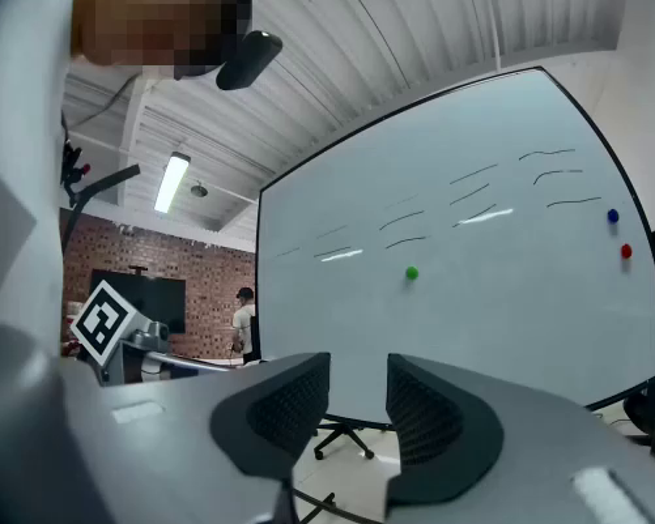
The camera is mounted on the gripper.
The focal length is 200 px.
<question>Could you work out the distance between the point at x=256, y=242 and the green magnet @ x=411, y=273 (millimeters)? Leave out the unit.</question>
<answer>645</answer>
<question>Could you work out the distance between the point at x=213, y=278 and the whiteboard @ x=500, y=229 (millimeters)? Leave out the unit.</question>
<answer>3615</answer>
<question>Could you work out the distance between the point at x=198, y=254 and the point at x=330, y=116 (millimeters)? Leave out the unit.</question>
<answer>2809</answer>
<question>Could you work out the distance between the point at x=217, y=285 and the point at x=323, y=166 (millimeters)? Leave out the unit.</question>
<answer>3157</answer>
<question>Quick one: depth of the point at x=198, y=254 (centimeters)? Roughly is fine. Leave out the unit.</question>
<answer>301</answer>
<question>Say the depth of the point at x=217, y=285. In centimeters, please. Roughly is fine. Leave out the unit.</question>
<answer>315</answer>
